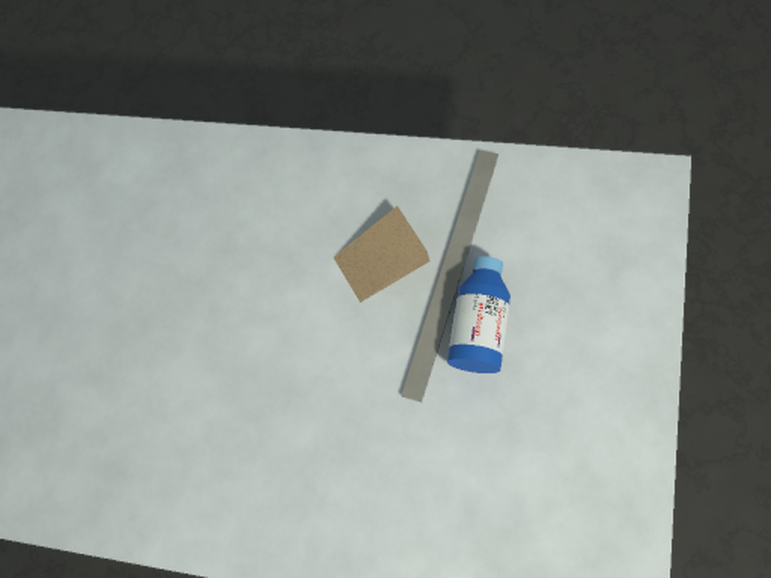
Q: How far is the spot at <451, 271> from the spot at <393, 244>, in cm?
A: 6.8
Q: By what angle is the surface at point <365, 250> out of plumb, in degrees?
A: 71
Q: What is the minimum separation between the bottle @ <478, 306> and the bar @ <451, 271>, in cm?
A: 1.1
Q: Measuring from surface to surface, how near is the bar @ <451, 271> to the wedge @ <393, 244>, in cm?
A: 1.7
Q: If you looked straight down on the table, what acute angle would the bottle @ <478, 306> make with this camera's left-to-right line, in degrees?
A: 80
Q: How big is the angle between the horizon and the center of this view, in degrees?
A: 69
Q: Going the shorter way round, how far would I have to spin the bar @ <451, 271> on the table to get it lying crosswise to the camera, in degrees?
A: 72
